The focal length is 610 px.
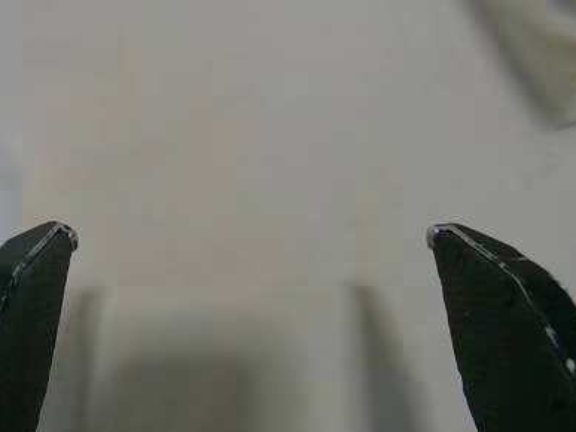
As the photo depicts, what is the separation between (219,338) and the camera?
0.17 metres

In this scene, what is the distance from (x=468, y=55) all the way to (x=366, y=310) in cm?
10.4

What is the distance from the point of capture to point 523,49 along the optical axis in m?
0.21

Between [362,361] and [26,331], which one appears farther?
[362,361]

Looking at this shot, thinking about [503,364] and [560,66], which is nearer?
[503,364]

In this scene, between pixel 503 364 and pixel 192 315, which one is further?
pixel 192 315

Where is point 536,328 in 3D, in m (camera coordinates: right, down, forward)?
(0.031, 0.014, 0.082)

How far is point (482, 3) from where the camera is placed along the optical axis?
22.9 centimetres

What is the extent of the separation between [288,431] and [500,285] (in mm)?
89

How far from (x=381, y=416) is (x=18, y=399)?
0.11 meters

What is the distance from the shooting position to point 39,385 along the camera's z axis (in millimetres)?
86

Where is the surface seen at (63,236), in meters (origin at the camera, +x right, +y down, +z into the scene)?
(-0.039, 0.004, 0.103)

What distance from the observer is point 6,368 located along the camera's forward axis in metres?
0.07

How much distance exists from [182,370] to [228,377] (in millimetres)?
13

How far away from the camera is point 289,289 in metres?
0.17

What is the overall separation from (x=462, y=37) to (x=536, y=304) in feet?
0.53

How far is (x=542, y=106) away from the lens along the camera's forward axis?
21.1 centimetres

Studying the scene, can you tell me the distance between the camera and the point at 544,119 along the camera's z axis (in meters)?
0.21

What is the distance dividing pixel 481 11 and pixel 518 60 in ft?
0.09

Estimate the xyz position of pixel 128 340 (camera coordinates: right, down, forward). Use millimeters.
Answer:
(-44, 34, 167)

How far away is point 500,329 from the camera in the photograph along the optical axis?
0.294 ft
